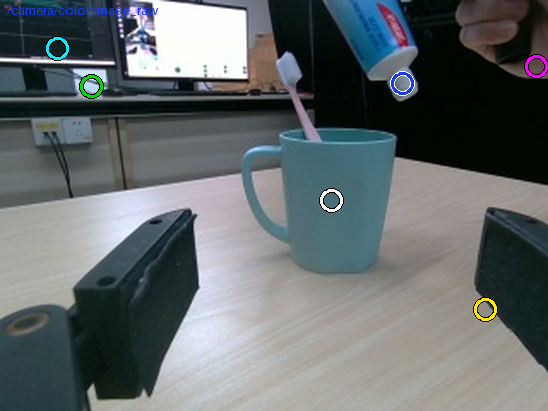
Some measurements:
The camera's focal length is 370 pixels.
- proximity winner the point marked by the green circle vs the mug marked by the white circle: the mug marked by the white circle
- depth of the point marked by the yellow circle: 22.9 centimetres
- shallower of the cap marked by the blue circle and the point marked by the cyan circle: the cap marked by the blue circle
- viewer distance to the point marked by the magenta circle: 23.8 centimetres
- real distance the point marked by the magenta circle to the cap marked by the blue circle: 8.9 centimetres
